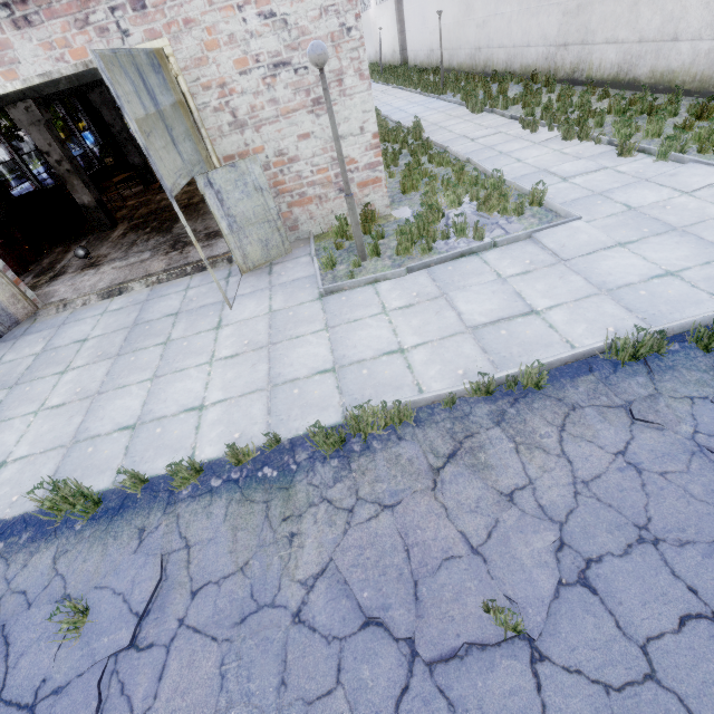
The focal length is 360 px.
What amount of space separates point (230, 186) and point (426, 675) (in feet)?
24.7

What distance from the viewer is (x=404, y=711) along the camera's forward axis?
8.05 feet

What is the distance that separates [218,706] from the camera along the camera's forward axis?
106 inches

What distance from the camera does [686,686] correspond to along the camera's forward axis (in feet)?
7.44

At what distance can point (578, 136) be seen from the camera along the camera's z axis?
9750 mm

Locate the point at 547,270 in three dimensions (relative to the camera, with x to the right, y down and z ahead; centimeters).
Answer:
(308, -140, 579)

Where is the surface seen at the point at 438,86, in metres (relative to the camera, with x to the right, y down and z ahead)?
(4.62, -15.25, 20.12)

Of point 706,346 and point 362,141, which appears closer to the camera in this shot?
point 706,346

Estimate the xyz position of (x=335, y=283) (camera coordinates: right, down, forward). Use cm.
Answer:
(-40, -136, 664)

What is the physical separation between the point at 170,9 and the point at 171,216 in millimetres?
7440

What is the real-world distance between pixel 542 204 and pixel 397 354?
4.99 m

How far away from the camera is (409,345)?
5.18 m

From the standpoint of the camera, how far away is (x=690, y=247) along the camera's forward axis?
5.45m

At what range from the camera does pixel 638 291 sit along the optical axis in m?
4.98

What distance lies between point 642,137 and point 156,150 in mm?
10948

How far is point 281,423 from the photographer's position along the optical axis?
4.61 metres

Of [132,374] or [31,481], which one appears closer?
[31,481]

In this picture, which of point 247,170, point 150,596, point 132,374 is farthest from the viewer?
point 247,170

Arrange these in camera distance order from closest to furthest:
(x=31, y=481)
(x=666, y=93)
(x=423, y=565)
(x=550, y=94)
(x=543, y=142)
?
(x=423, y=565)
(x=31, y=481)
(x=543, y=142)
(x=666, y=93)
(x=550, y=94)

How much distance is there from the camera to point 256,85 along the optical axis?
22.5 feet

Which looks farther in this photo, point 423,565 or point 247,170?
point 247,170

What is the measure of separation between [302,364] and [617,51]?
1604 centimetres

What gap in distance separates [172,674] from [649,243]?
810 cm
